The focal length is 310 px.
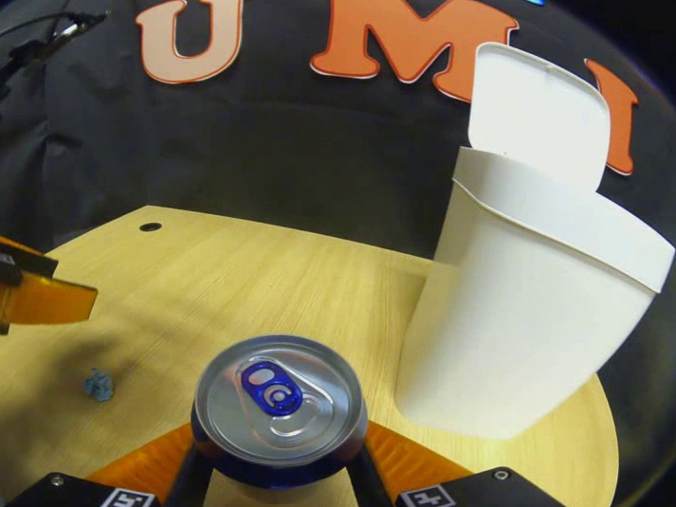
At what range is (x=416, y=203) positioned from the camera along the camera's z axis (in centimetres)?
54.6

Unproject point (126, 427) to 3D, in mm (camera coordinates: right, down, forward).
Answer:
(-181, 174, 177)

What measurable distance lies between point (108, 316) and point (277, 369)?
34.3 cm

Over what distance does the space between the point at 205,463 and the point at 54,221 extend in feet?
2.345

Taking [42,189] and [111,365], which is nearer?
[111,365]

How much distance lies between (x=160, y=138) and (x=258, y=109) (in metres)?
0.218

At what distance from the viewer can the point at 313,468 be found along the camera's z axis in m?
0.076

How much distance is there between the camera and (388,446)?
0.103m

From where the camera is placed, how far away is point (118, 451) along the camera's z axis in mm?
152

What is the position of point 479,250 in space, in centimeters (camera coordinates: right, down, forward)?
(9.2, -0.5, 18.2)

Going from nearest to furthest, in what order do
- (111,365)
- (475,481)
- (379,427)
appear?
(475,481) < (379,427) < (111,365)

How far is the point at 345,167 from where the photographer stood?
0.529 meters

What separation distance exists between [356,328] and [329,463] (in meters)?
0.308

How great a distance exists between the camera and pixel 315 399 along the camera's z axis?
0.300 feet

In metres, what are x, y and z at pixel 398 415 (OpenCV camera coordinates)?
(0.071, 0.182, 0.266)

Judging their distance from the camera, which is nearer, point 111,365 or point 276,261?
point 111,365

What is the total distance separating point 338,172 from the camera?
0.538 m

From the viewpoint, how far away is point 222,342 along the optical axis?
0.312m

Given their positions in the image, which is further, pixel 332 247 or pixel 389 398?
pixel 332 247

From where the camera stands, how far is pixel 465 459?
8.47 inches

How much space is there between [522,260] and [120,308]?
17.13 inches

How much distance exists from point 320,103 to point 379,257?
337mm

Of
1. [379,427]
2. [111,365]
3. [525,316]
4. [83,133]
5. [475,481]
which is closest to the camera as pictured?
[475,481]
